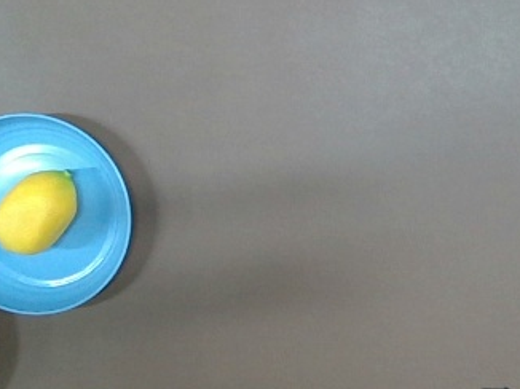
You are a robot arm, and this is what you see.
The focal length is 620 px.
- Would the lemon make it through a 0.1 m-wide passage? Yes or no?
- yes
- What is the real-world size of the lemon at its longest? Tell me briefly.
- Approximately 0.084 m.
